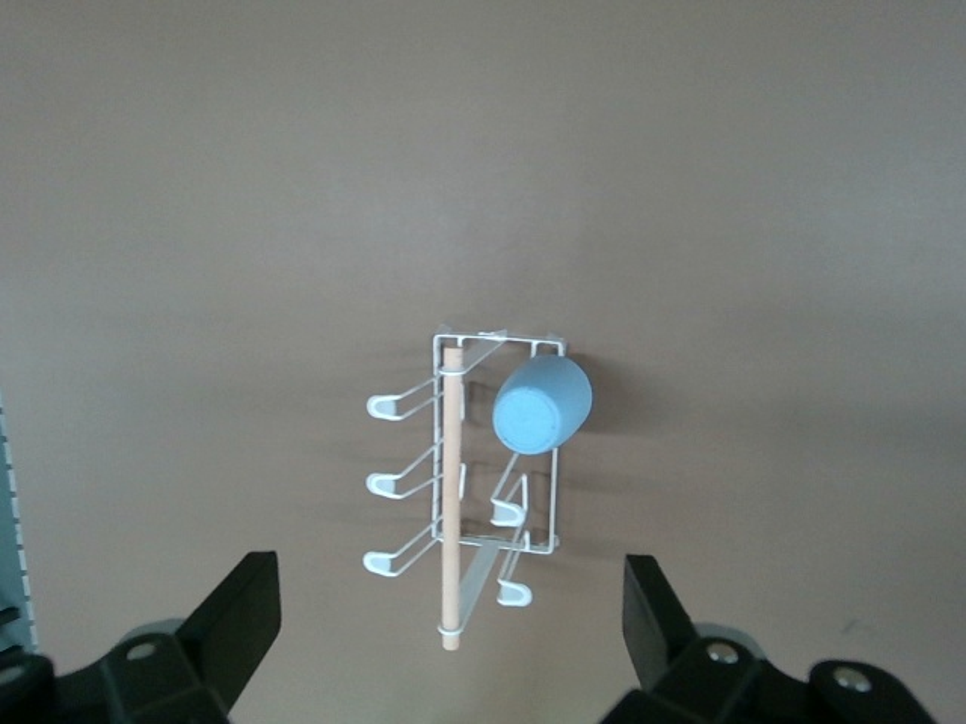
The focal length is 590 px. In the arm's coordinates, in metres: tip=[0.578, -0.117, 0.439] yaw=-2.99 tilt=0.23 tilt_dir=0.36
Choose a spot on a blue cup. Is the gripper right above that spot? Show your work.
Blue cup: at (541, 406)
Going straight down, the gripper lands at: (560, 398)
Offset right in the image ≈ -0.013 m
Offset up in the image ≈ -0.004 m
Image right, in the arm's axes = (cos(yaw), sin(yaw)) = (cos(-2.99), sin(-2.99)) = (-0.989, -0.151)
Image up, in the arm's axes = (-sin(yaw), cos(yaw)) = (0.151, -0.989)
Move = offset right × image right + offset up × image up = -0.013 × (-0.989, -0.151) + (-0.004) × (0.151, -0.989) = (0.012, 0.006) m
Target = tip + move = (0.578, -0.117) + (0.012, 0.006) = (0.590, -0.111) m
Length of the move = √(0.012² + 0.006²) = 0.013 m
Lined up (within 0.02 m)? 0.013 < 0.02, so yes
